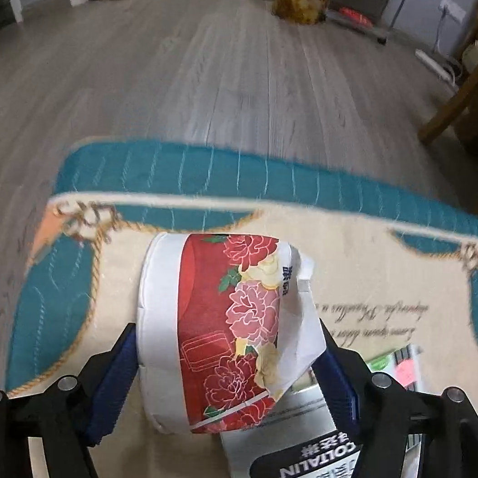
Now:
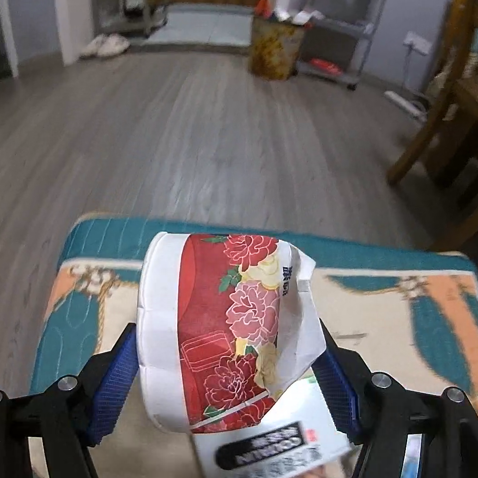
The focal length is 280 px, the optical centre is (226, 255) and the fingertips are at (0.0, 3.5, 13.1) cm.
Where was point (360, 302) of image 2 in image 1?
[423, 267]
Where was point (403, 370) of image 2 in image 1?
[459, 354]
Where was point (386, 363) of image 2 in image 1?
[444, 343]
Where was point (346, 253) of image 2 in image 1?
[406, 206]
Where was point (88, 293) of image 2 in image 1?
[79, 238]
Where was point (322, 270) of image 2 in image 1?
[383, 223]
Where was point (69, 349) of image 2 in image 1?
[52, 318]
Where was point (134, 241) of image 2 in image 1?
[144, 169]
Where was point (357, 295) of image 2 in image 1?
[419, 259]
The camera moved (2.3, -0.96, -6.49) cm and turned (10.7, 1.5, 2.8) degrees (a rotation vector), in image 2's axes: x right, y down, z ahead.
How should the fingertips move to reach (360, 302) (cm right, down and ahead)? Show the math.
Match in image 1: (423, 267)
Lens distortion: too large to triangulate
Depth ≈ 24.7 cm
Right of the camera ≈ 13.0 cm
Down from the camera ≈ 4.5 cm
Offset = (right, down, depth) - fingertips = (13.0, 4.5, 24.7) - (0.0, 3.5, 13.1) = (13.0, 1.0, 11.6) cm
Between the fingers? no
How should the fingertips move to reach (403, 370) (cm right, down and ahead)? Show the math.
Match in image 1: (459, 354)
Lens distortion: too large to triangulate
Depth ≈ 21.3 cm
Right of the camera ≈ 17.0 cm
Down from the camera ≈ 11.1 cm
Offset = (right, down, depth) - fingertips = (17.0, 11.1, 21.3) - (0.0, 3.5, 13.1) = (17.0, 7.6, 8.2) cm
Between the fingers? no
